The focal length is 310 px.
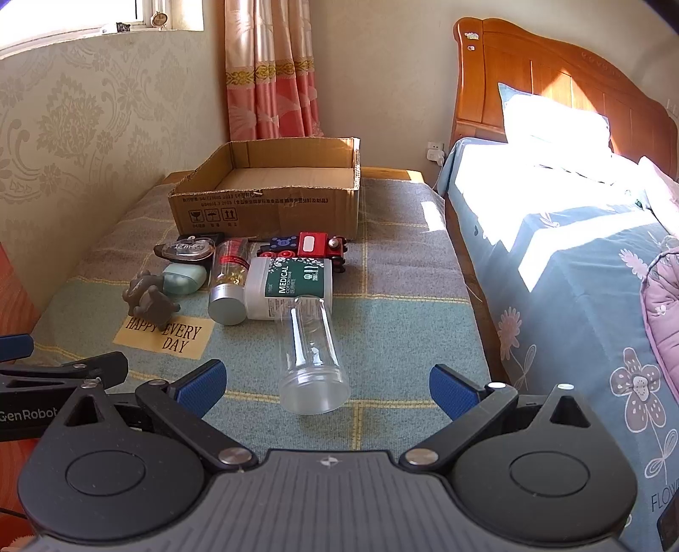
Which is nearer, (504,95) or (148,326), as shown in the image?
(148,326)

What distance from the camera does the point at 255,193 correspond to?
0.368 metres

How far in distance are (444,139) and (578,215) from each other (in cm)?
92.1

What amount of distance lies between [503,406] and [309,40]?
4.777 ft

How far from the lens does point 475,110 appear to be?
3.781 feet

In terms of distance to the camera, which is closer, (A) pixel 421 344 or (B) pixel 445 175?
(A) pixel 421 344

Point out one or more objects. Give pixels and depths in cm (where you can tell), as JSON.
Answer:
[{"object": "bed", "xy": [573, 255], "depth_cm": 58.7}, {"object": "empty cardboard box", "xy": [272, 204], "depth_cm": 38.0}, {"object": "white MEDICAL bottle", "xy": [293, 285], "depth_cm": 29.7}, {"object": "wooden headboard", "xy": [531, 81], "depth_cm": 101.7}, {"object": "clear plastic tube", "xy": [312, 353]}, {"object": "silver-capped vial", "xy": [229, 283], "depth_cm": 30.3}]

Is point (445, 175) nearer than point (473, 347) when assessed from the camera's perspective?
No

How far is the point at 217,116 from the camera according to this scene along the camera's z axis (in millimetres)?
872

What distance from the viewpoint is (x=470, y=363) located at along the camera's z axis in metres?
0.278

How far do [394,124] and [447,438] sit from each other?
5.412 ft

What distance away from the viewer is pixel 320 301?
0.285 metres

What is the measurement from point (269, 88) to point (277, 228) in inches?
29.89

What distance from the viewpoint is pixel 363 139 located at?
4.882 feet

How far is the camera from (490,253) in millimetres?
917

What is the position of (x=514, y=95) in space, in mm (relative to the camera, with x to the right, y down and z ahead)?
(843, -889, 1043)

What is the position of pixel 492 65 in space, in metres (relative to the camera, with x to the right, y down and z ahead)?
(0.742, -1.029, 1.021)

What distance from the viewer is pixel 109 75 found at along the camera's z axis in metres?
0.364
